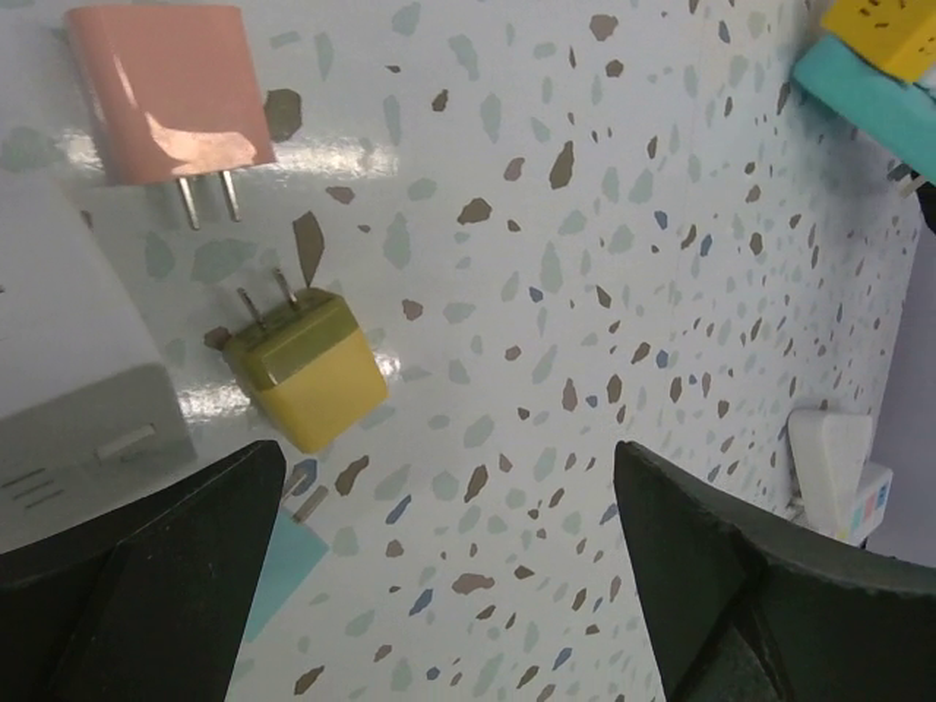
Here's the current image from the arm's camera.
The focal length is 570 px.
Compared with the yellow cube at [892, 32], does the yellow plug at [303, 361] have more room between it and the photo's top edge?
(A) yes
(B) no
A
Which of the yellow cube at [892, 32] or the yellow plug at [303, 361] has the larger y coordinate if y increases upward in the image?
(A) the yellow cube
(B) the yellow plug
A
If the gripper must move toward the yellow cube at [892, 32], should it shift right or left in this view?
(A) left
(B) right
B
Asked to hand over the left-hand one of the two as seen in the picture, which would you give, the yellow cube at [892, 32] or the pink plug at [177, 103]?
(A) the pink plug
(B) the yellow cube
A
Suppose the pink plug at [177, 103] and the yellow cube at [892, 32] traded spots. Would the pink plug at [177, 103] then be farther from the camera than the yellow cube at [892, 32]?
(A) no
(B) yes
B
